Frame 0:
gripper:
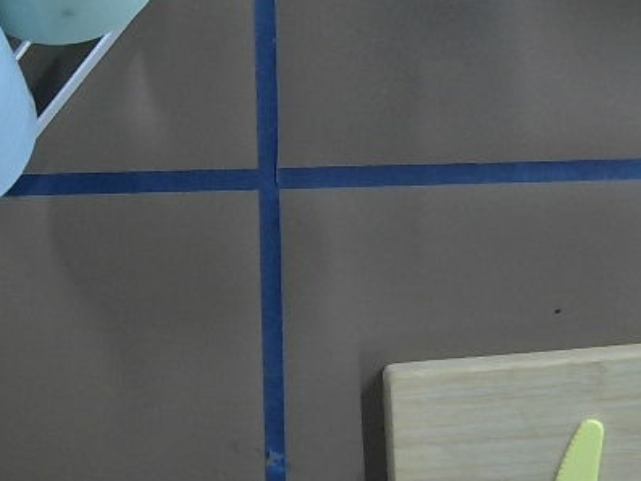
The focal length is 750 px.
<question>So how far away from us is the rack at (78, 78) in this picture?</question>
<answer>About 0.332 metres</answer>
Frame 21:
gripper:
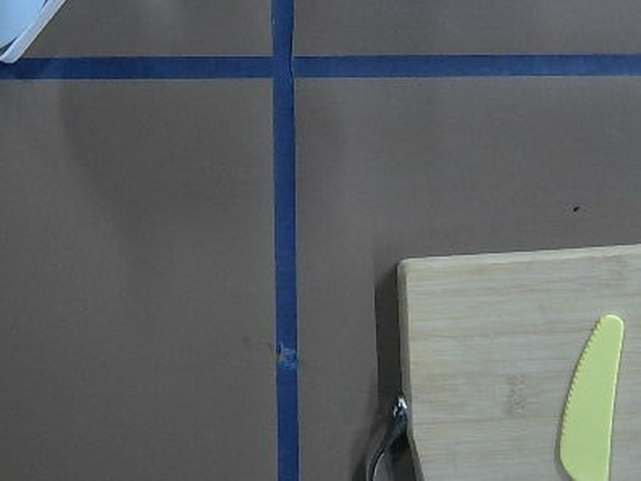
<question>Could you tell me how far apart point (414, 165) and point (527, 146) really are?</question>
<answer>About 0.054 metres</answer>
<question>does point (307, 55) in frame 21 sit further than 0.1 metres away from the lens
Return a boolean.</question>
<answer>True</answer>
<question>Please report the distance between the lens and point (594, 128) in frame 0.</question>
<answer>About 0.354 metres</answer>
